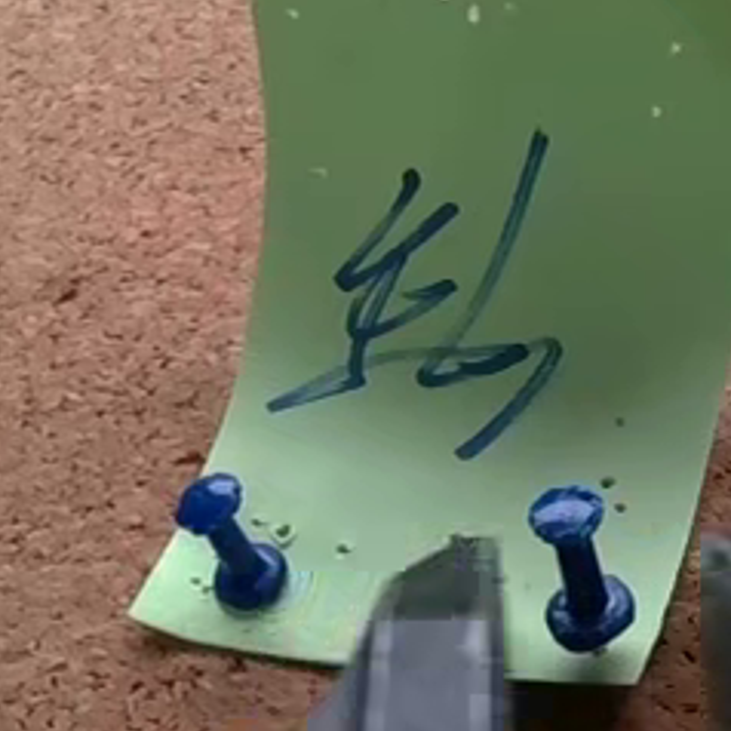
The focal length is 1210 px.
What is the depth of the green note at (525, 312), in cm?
13.3
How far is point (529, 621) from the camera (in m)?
0.109
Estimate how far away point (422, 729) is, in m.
0.072
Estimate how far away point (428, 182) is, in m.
0.126
